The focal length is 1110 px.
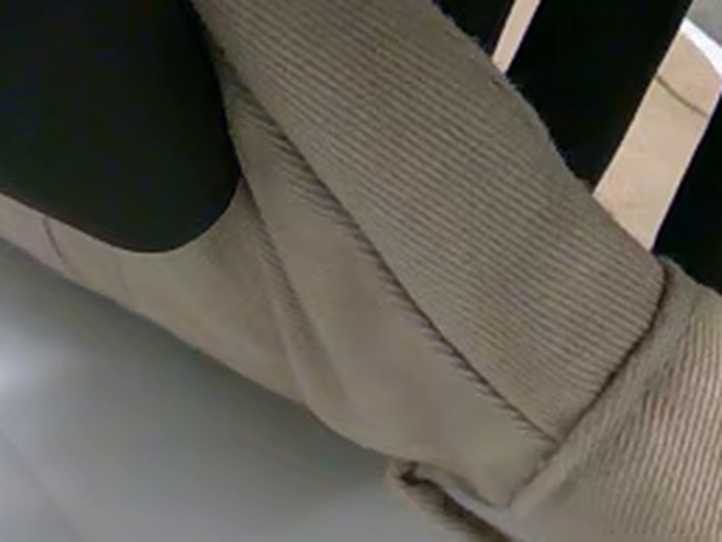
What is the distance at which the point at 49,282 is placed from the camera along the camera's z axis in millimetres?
194

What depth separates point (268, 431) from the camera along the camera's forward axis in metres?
0.192

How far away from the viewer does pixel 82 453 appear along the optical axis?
17.2 centimetres

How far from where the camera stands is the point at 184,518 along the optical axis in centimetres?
17.3

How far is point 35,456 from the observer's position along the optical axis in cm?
16.8
